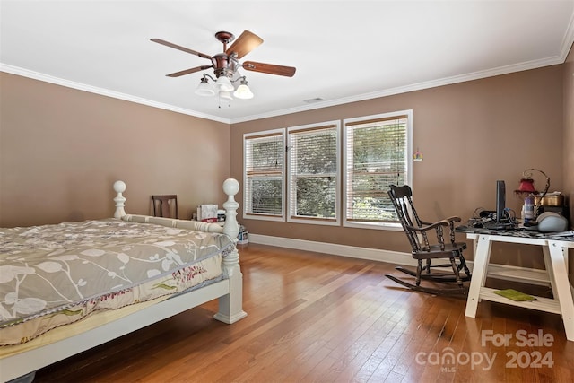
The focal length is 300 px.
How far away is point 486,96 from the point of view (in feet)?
11.3

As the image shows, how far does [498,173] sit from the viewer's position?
3.38 meters

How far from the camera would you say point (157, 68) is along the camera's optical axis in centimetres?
335

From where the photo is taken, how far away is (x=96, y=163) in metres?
4.02

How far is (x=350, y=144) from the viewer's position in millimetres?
4477

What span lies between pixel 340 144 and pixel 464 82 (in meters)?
1.73

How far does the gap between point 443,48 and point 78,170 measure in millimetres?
4440

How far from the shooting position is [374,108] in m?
4.25

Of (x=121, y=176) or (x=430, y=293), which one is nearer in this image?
(x=430, y=293)

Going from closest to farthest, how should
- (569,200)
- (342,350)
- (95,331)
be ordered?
(95,331)
(342,350)
(569,200)

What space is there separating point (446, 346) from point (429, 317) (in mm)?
455

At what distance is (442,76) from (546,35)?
104 cm

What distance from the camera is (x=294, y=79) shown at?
3.69 m

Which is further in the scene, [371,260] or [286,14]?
[371,260]

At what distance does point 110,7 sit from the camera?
2244 mm

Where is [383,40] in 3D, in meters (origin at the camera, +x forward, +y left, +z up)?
(2.72, -0.88, 1.37)

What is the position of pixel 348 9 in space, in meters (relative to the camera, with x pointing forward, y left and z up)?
(2.25, -0.46, 1.37)

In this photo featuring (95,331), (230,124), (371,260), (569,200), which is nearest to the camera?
(95,331)

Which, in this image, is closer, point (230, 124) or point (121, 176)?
point (121, 176)

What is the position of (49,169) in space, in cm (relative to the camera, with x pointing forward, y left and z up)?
(359, 285, 27)

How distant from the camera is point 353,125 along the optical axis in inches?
174

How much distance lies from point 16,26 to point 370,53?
3.14m

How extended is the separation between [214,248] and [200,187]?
3.35 metres
